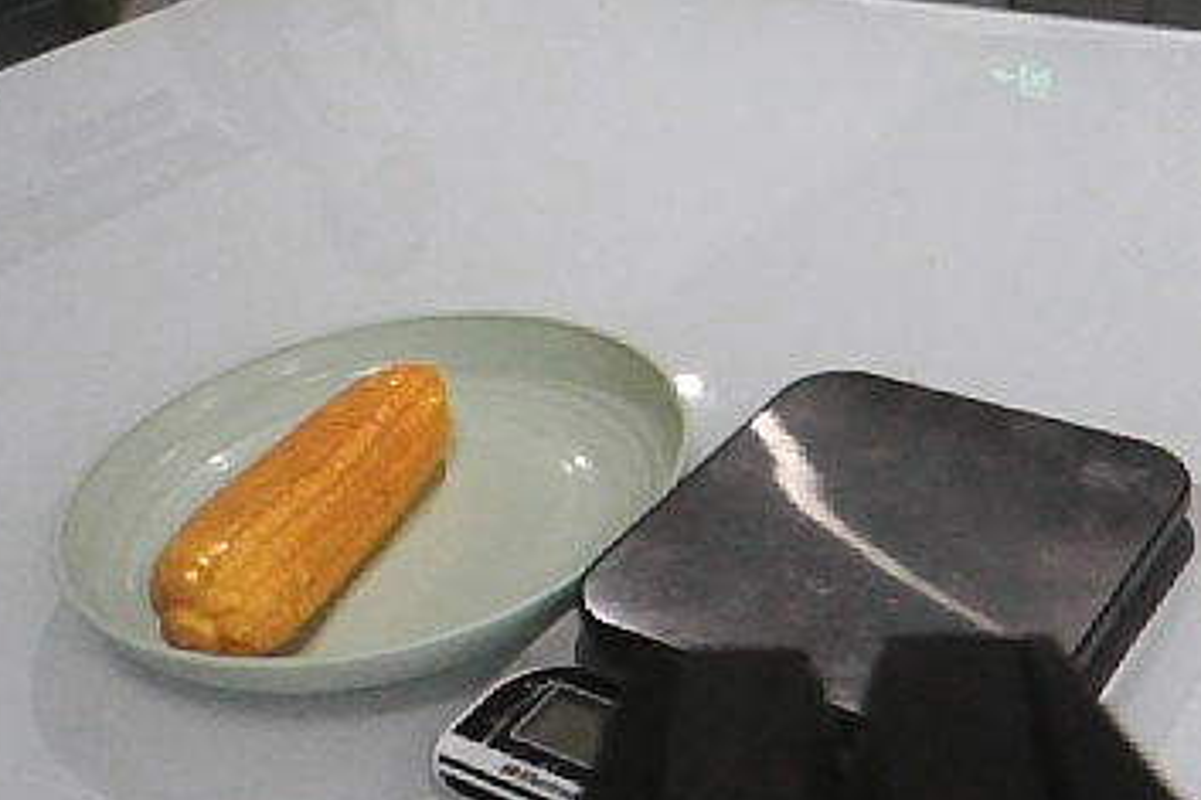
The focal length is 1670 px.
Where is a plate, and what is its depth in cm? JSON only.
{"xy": [569, 427], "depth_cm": 58.5}
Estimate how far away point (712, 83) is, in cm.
90.5
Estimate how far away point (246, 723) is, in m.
0.476
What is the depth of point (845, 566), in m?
0.457
